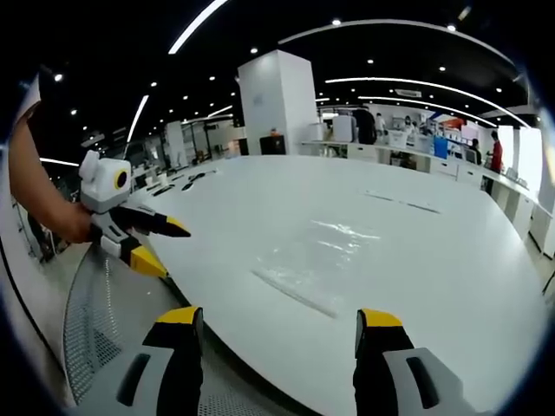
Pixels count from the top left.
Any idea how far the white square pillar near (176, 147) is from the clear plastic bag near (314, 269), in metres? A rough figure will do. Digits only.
6.44

